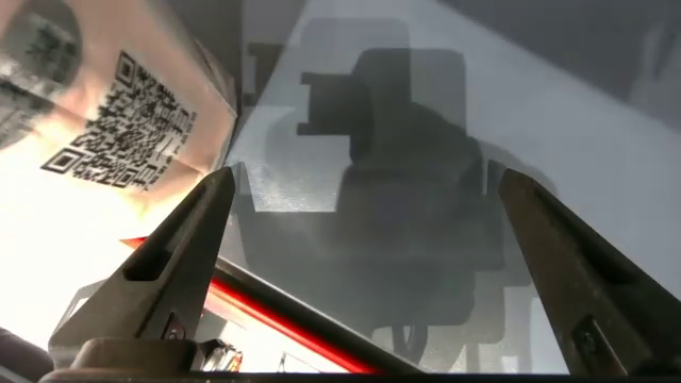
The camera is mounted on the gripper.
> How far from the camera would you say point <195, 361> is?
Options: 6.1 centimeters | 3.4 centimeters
6.1 centimeters
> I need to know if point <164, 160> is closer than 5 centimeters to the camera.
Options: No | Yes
No
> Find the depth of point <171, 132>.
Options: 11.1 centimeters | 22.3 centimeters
11.1 centimeters
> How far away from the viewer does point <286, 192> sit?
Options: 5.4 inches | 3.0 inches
5.4 inches
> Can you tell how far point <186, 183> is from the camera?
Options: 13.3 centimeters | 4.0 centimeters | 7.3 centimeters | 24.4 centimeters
13.3 centimeters
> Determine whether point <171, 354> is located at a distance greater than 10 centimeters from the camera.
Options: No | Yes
No
